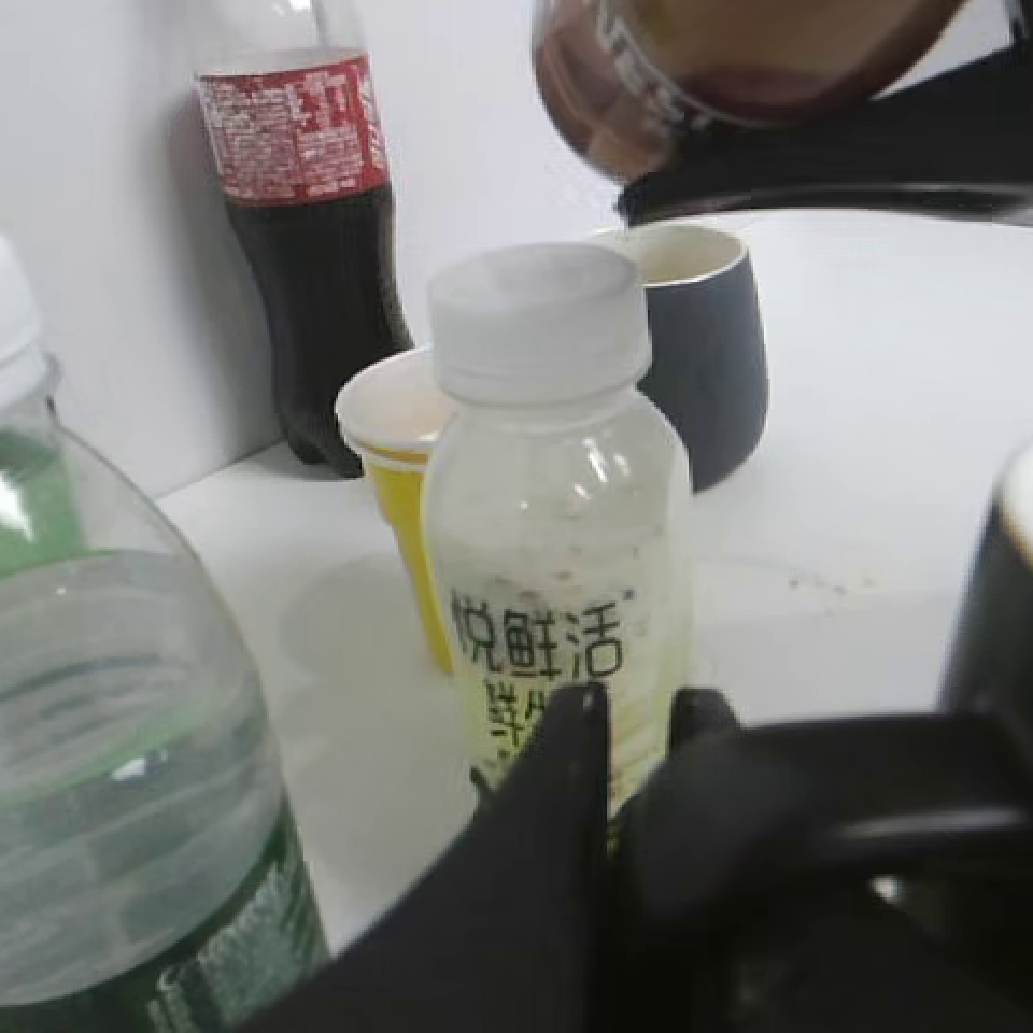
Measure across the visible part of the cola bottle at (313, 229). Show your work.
Physical size ≈ 5.7 cm
Edge pixels: (242, 243), (392, 215)
Size in pixels = √((392 − 242)² + (243 − 215)²) = 153 px
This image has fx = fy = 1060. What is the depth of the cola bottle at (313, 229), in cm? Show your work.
Distance = focal length × physical size ÷ size in pixels = 1060 × 5.7 ÷ 153 = 39.5 cm
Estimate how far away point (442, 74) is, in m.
0.502
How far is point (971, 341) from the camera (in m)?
0.516
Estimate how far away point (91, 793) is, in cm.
14.0
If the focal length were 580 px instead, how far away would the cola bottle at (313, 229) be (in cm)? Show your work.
Distance = focal length × physical size ÷ size in pixels = 580 × 5.7 ÷ 153 = 21.6 cm
